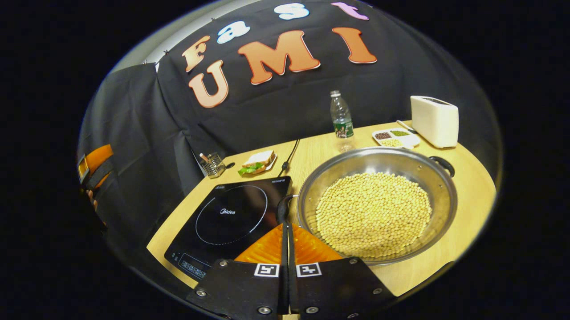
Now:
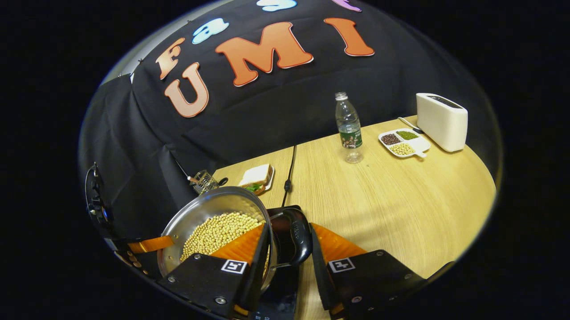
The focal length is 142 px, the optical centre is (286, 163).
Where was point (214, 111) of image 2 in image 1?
[230, 104]
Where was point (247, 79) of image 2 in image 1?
[263, 79]
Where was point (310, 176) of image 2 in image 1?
[305, 161]
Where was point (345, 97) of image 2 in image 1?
[338, 93]
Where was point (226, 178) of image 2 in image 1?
[233, 163]
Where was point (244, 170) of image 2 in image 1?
[250, 155]
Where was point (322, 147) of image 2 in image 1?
[321, 141]
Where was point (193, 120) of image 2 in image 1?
[211, 110]
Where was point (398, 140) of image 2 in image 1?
[389, 136]
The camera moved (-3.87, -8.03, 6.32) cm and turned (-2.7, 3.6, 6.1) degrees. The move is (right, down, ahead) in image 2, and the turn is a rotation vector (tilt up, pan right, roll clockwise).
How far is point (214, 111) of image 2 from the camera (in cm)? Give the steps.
Same point in image 1: (230, 104)
Lens distortion: too large to triangulate
Depth by eye ≈ 59.4 cm
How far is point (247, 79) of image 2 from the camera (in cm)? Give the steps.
Same point in image 1: (263, 79)
Lens distortion: too large to triangulate
Depth by eye ≈ 49.3 cm
